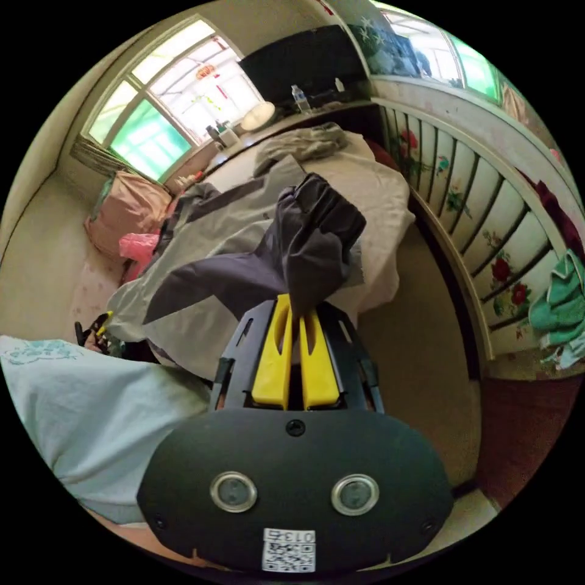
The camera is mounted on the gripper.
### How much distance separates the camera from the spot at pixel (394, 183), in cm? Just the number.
36.8

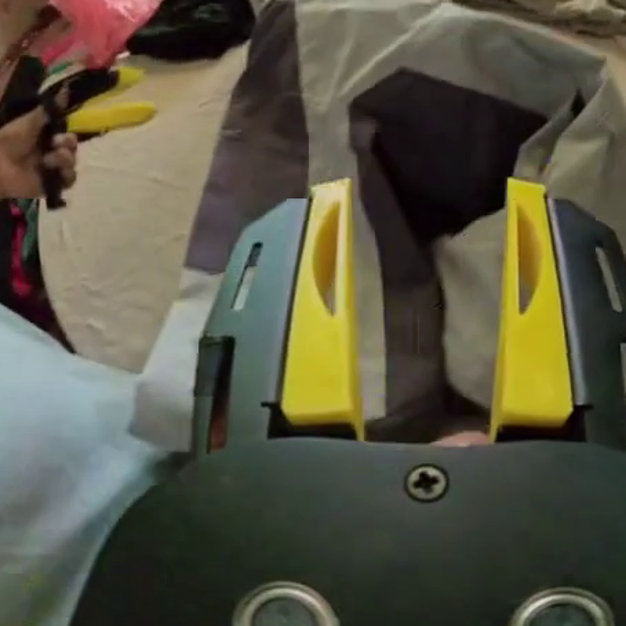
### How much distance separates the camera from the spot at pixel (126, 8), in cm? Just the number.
93.7

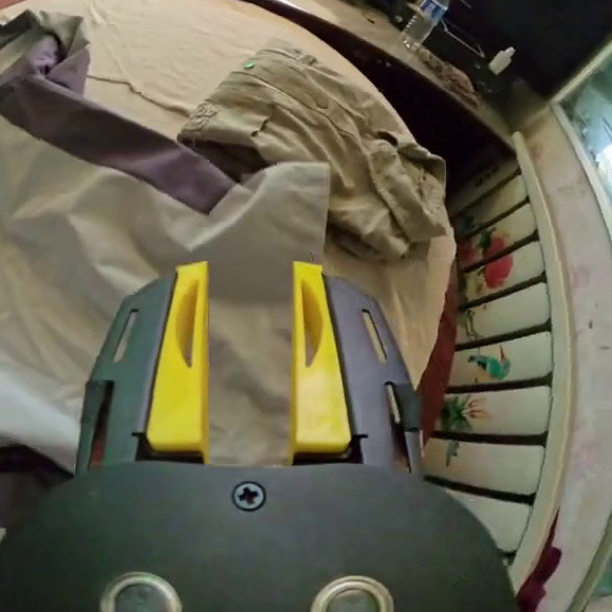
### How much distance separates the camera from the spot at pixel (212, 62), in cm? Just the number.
41.9

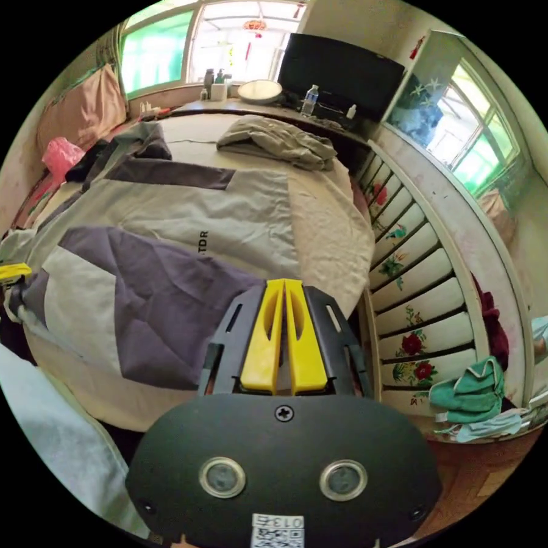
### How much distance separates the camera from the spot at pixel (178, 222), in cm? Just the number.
29.7

